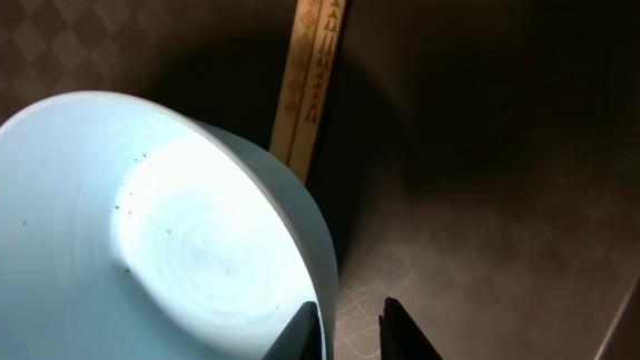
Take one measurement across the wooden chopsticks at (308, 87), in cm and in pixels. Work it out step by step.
Real span: about 1.6 cm
Endpoints: (282, 82), (327, 92)
Apparent span = sqrt((327 - 282)^2 + (92 - 82)^2) = 46 px
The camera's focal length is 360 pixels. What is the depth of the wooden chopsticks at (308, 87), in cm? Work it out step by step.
Depth = focal length * real span / apparent span = 360 * 1.6 / 46 = 12.5 cm
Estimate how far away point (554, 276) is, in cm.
13.0
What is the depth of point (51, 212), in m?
0.114
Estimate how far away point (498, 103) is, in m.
0.120
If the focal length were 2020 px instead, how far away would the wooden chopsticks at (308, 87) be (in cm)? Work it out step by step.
Depth = focal length * real span / apparent span = 2020 * 1.6 / 46 = 70.3 cm
